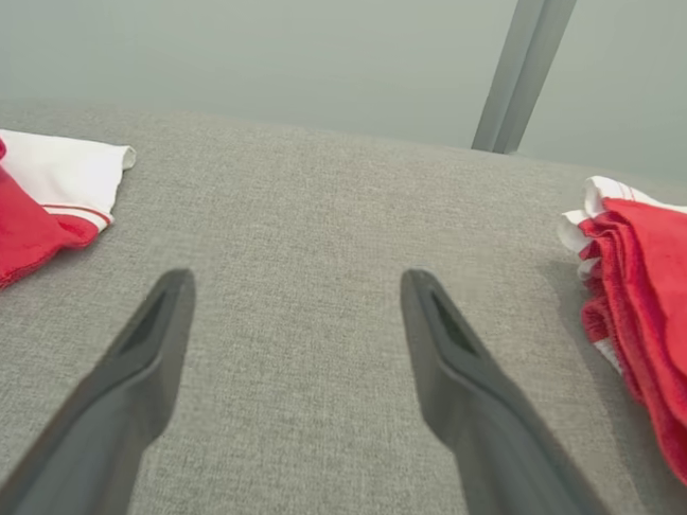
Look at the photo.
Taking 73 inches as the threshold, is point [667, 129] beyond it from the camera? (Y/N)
N

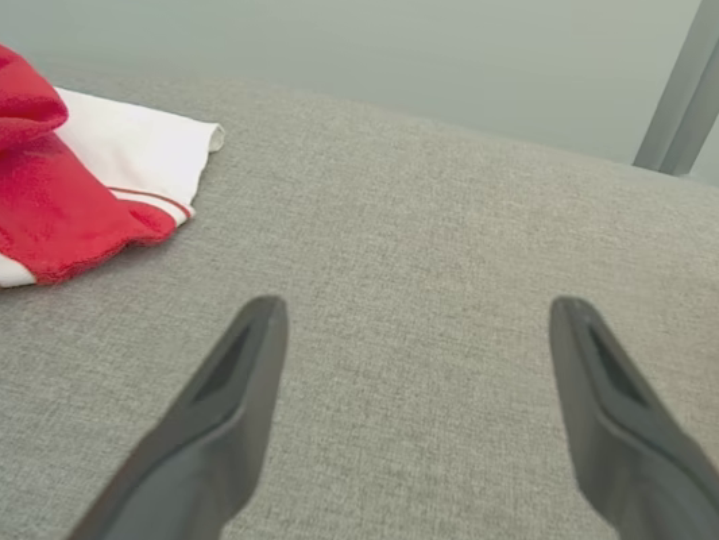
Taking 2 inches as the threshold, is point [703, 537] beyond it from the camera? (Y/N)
Y

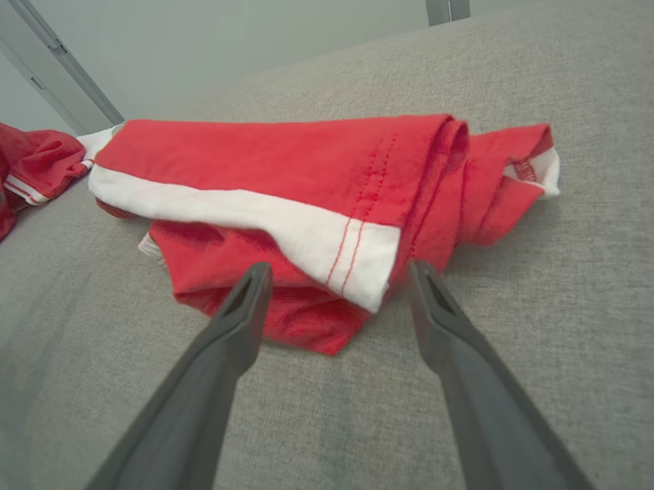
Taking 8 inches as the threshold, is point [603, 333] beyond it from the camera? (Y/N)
N

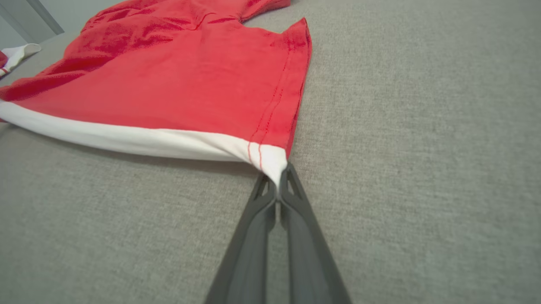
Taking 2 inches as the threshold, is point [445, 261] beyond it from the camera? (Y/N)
Y

